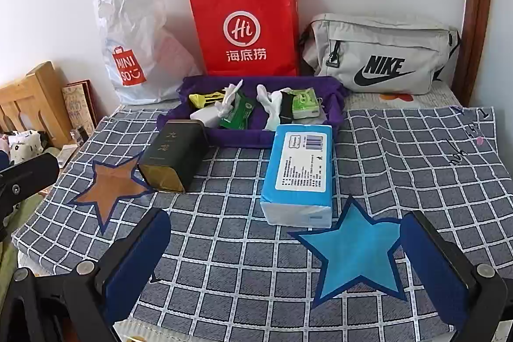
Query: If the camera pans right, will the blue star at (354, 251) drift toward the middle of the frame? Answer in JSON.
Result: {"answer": "yes"}
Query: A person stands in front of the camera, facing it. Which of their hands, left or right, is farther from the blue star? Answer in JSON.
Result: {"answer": "right"}
